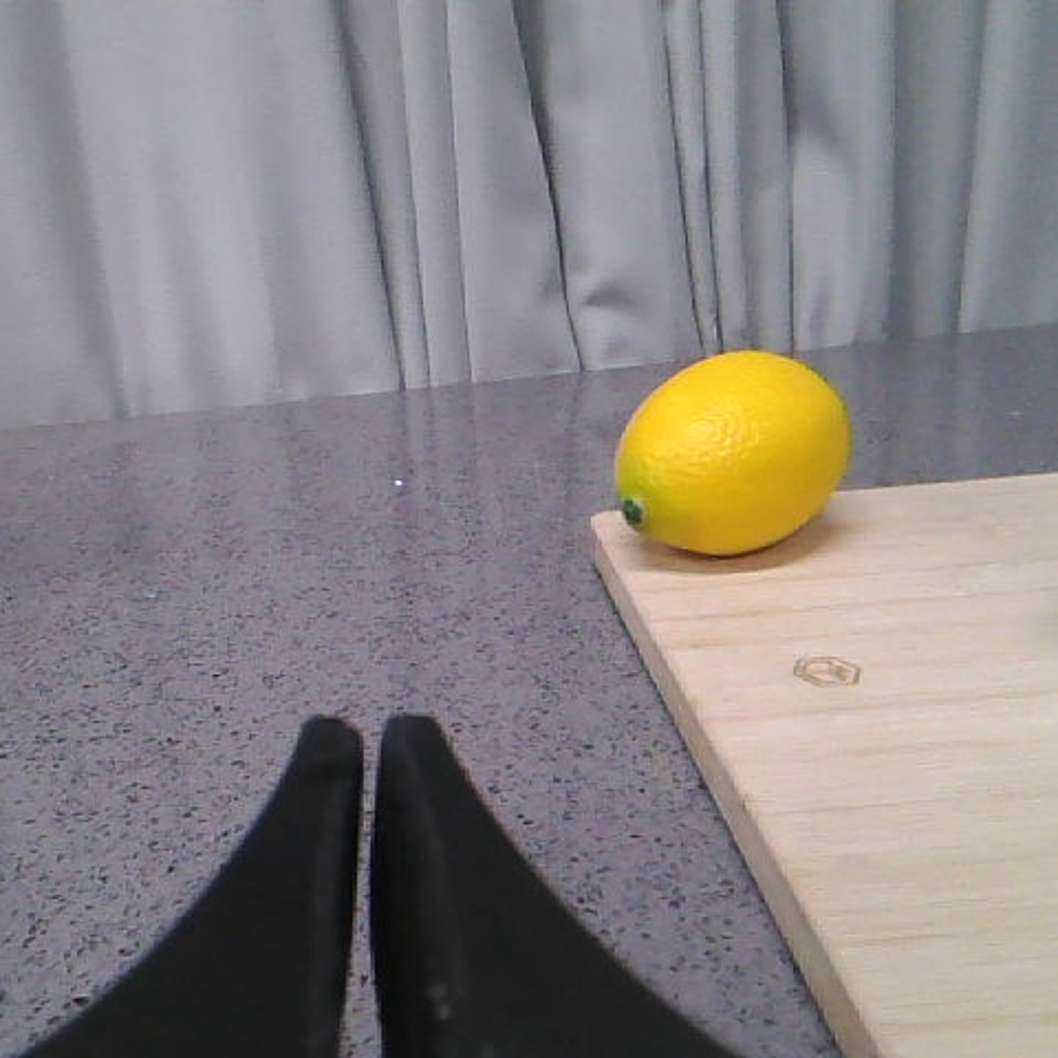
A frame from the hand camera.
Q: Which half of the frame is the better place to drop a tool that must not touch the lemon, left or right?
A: left
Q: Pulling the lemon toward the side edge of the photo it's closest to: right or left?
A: right
